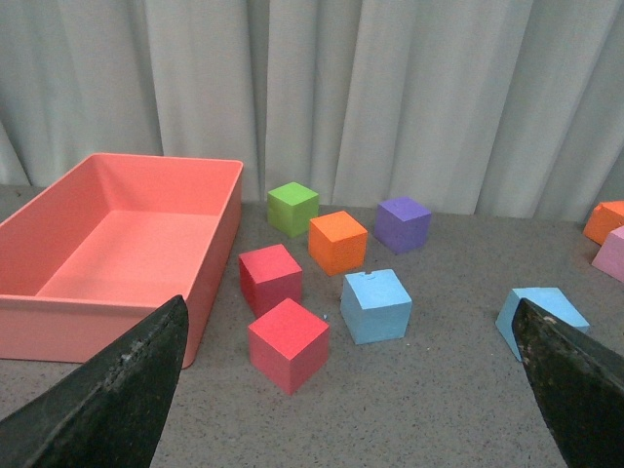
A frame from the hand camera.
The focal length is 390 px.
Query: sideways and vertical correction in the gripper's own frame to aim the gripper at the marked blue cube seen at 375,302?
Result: The alignment correction needed for the marked blue cube seen at 375,302 in the gripper's own frame is 6cm right and 20cm down.
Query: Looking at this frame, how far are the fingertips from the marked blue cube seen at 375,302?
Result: From the fingertips, the distance to the marked blue cube seen at 375,302 comes to 33cm.
